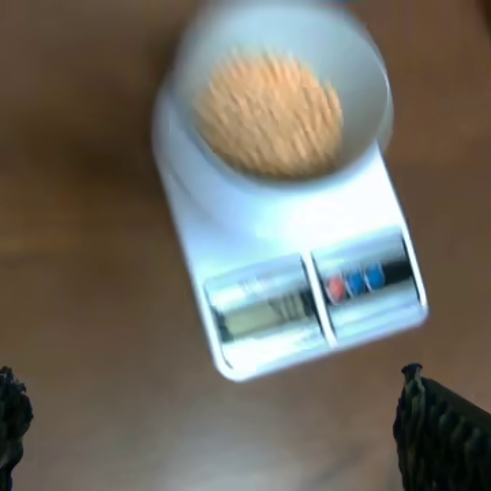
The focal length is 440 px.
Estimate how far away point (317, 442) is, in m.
0.291
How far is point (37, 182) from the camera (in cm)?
30.1
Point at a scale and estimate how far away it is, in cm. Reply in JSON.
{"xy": [299, 253], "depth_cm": 29.2}
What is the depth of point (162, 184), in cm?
31.2
